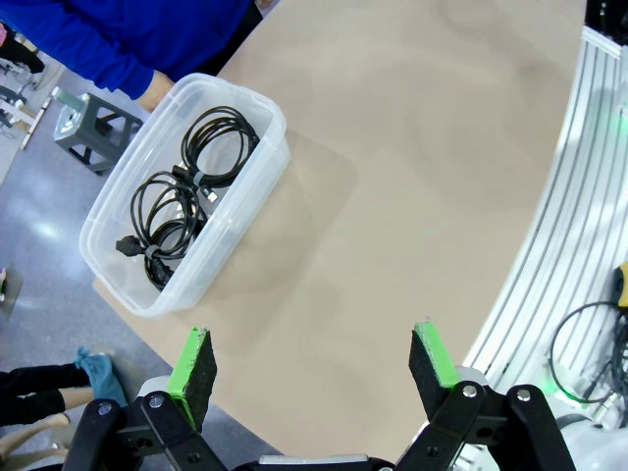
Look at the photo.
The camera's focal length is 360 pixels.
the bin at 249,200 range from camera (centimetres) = 48.0
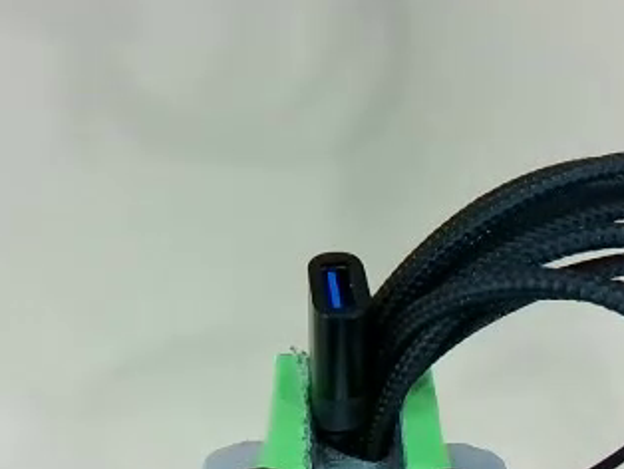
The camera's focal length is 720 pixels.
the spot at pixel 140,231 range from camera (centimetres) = 31.1
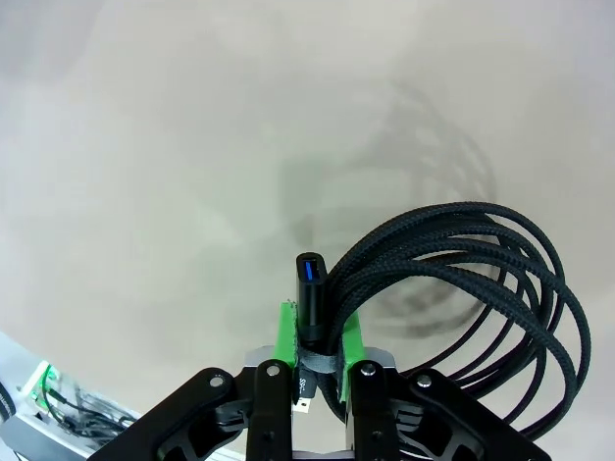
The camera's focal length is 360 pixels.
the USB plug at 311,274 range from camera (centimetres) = 12.4
